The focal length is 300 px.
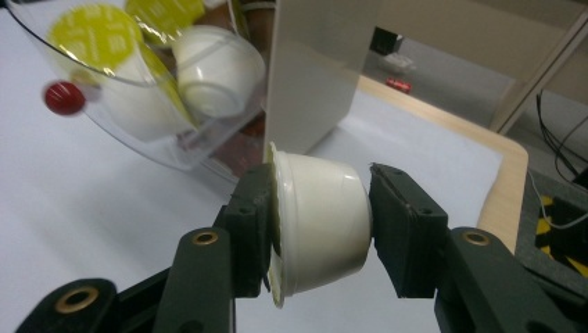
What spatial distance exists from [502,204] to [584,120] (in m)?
1.905

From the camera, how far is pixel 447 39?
1313 millimetres

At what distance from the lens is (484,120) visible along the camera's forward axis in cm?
152.4

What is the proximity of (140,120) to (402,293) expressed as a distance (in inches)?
5.62

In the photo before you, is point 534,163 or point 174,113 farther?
point 534,163

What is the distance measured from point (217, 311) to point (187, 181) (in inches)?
9.69

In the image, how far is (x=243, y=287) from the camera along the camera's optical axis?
0.075 m

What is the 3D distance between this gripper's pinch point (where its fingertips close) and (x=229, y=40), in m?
0.104

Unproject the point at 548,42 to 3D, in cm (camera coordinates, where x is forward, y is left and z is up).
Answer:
(114.3, -97.3, 47.3)

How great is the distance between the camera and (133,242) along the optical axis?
0.233 m

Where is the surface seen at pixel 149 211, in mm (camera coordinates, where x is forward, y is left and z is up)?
(253, 121, -38)

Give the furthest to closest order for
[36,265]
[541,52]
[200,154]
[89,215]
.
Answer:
[541,52] → [89,215] → [36,265] → [200,154]

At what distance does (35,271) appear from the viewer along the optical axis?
0.688ft

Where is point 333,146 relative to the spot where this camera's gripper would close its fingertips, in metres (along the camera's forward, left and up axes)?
(0.226, -0.036, 0.029)

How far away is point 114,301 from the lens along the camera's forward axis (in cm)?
5.5

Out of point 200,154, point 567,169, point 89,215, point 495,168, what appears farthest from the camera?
point 567,169

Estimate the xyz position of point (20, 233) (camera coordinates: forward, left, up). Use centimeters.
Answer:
(22.6, 20.6, -5.1)

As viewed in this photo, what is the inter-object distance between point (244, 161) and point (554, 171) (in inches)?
68.02

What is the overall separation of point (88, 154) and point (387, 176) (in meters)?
0.298

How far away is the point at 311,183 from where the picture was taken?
0.293 feet

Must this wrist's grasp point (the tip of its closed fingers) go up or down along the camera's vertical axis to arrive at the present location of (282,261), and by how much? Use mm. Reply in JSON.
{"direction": "down", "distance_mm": 19}

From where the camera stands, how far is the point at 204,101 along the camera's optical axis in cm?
16.0

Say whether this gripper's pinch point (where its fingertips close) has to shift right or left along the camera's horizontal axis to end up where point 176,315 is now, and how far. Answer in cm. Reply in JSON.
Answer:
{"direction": "left", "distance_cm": 2.8}

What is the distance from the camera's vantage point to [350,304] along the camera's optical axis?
22.3 cm

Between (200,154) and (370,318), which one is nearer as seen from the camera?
(200,154)

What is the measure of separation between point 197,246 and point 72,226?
0.757 feet

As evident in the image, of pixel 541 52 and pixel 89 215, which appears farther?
pixel 541 52
